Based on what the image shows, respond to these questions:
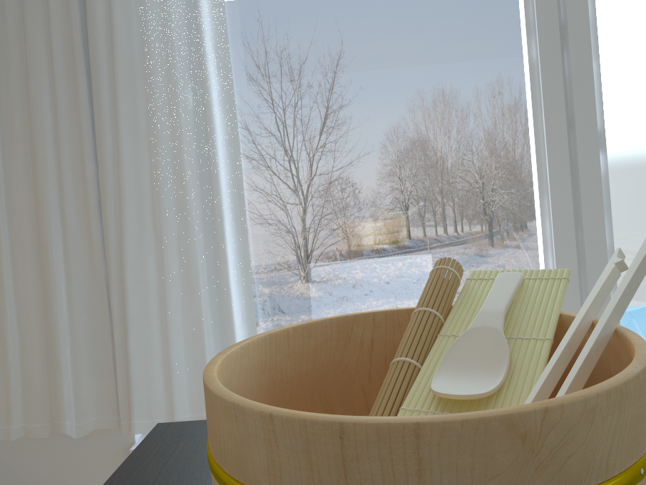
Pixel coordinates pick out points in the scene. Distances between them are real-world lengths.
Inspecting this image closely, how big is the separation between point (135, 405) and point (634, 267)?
4.80ft

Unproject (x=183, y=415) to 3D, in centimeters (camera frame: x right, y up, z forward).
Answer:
(-38, -47, 177)

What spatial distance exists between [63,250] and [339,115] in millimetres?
890

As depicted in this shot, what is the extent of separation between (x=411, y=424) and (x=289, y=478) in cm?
9

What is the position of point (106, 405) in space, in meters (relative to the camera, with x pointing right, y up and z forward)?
(-0.61, -0.46, 1.83)

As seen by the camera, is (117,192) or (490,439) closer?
(490,439)

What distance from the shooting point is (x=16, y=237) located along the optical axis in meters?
1.83

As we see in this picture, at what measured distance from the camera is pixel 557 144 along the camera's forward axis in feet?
6.03

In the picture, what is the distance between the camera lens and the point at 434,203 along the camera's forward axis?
1906mm

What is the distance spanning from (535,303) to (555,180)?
1.29 meters

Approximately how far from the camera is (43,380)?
6.03ft

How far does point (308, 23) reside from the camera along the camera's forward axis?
1.89 meters

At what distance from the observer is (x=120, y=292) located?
1.77 m

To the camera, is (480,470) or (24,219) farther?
(24,219)

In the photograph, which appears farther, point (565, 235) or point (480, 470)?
point (565, 235)

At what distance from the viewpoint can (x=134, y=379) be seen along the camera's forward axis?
1.75 metres

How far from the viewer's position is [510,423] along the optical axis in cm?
38

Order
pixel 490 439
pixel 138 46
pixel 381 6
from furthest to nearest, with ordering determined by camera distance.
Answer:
pixel 381 6 > pixel 138 46 > pixel 490 439

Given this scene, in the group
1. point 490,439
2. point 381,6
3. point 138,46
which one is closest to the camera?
point 490,439

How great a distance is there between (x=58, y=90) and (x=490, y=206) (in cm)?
130

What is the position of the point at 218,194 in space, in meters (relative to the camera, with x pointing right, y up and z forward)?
(-0.29, 0.14, 1.77)

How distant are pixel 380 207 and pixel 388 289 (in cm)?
25

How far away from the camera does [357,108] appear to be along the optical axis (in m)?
1.90
